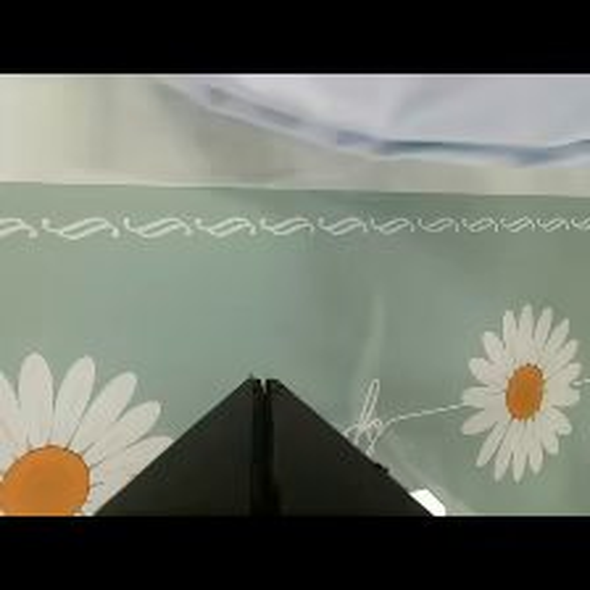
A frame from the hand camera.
**Question:** Check whether the distance from the camera to the spot at x=193, y=348 exceeds 6 inches. Write 1 for yes and 0 for no.
**Answer:** 1

**Question:** Check whether the distance from the camera to the spot at x=133, y=309 exceeds 30 inches. Write 1 for yes and 0 for no.
**Answer:** 0

**Question:** Check whether the distance from the camera to the spot at x=43, y=196 exceeds 5.6 inches. Write 1 for yes and 0 for no.
**Answer:** 1

**Question:** Check whether the distance from the camera to the spot at x=288, y=177 exceeds 30 inches. Write 1 for yes and 0 for no.
**Answer:** 0

